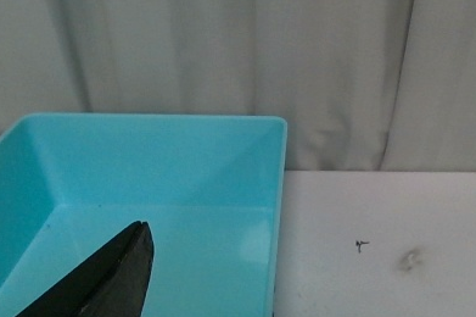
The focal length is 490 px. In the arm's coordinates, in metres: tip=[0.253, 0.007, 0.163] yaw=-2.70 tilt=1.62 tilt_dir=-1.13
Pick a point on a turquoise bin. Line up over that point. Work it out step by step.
Turquoise bin: pixel (66, 179)
Where the gripper would land: below the image
Offset right in the image ≈ -0.228 m
Offset up in the image ≈ 0.313 m
Image right, in the arm's axes = (cos(yaw), sin(yaw)) = (cos(-2.70), sin(-2.70)) = (-0.904, -0.427)
Image up, in the arm's axes = (-sin(yaw), cos(yaw)) = (0.427, -0.904)
Move = offset right × image right + offset up × image up = -0.228 × (-0.904, -0.427) + 0.313 × (0.427, -0.904) = (0.340, -0.186) m
New position = tip + move = (0.253, 0.007) + (0.340, -0.186) = (0.593, -0.179) m
Length of the move = √(0.340² + (-0.186)²) = 0.388 m
Lined up before moving (within 0.02 m)? 0.388 ≥ 0.02, so no
